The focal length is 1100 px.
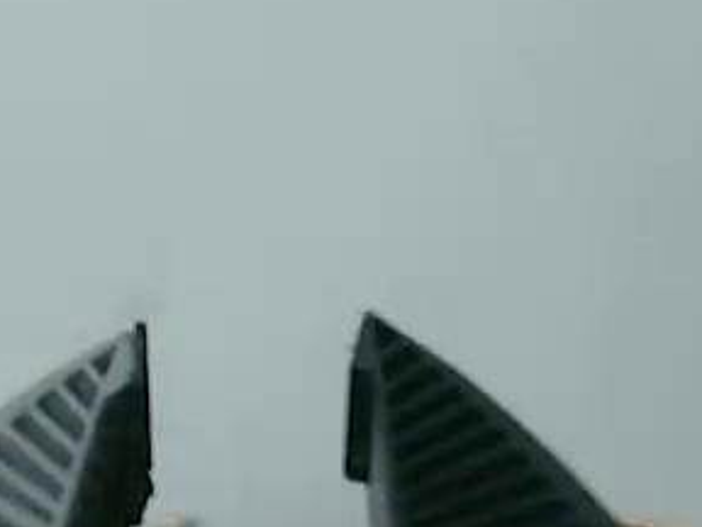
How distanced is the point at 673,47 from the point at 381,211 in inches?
5.64

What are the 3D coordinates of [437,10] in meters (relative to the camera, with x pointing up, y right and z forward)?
(0.105, 0.036, 0.456)

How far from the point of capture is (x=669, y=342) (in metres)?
0.54

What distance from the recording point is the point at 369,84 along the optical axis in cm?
46.4

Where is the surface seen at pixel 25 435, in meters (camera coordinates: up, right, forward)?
(-0.016, -0.030, 0.100)

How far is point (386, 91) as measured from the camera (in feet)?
1.53

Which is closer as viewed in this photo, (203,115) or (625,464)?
(203,115)

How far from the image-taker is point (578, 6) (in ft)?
1.53

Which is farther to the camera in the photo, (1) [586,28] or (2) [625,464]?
(2) [625,464]

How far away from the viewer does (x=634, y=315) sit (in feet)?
1.75

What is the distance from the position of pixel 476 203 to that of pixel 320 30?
0.11 m

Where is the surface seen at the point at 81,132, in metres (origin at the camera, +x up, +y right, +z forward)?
(0.054, -0.113, 0.451)

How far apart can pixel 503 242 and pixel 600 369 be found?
8.5cm

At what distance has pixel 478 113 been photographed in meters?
0.48

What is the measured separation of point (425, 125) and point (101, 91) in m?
0.14

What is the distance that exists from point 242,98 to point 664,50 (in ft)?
0.60

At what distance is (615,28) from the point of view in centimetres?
47.2

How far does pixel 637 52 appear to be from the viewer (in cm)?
47.9

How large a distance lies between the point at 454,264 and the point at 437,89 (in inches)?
3.28

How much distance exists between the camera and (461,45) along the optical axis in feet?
1.52
